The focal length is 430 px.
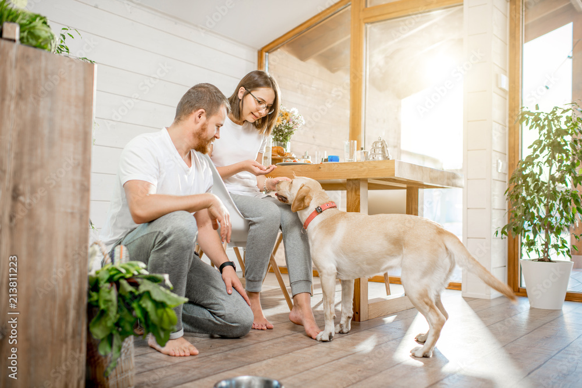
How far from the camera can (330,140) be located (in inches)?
178

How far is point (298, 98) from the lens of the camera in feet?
15.6

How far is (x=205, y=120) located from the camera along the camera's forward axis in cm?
181

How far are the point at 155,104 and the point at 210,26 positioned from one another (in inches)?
42.4

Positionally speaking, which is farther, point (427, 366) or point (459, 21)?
point (459, 21)

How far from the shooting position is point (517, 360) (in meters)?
1.66

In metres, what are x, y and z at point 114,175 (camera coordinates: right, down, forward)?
(-1.51, -0.16, 3.68)

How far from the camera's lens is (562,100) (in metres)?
3.37

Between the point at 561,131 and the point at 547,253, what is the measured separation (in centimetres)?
86

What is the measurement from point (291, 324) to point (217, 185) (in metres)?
0.82

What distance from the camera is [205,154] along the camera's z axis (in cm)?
206

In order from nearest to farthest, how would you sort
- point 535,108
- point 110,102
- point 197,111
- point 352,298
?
point 197,111, point 352,298, point 535,108, point 110,102

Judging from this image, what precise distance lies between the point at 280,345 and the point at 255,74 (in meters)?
1.40

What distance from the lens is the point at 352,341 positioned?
191 centimetres

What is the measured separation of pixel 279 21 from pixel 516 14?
232 cm

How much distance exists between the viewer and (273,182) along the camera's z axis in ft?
7.64

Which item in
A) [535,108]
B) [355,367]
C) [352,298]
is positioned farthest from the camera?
[535,108]

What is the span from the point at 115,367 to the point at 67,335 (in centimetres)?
22

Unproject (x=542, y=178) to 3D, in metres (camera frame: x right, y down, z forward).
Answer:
(1.95, -0.12, 3.33)

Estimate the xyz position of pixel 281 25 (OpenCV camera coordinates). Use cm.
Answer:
(-11, -186, 476)

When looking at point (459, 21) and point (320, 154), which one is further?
point (320, 154)

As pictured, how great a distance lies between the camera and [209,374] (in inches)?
55.9

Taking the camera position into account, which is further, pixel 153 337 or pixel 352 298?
pixel 352 298
